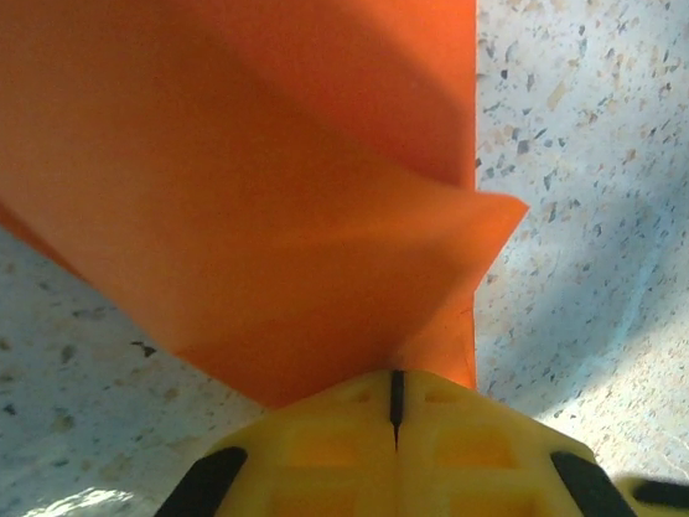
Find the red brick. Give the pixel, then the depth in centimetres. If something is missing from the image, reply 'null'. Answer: null
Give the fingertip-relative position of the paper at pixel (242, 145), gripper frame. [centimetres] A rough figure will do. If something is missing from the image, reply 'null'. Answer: 2 to the left, then 5 up, then 1 back
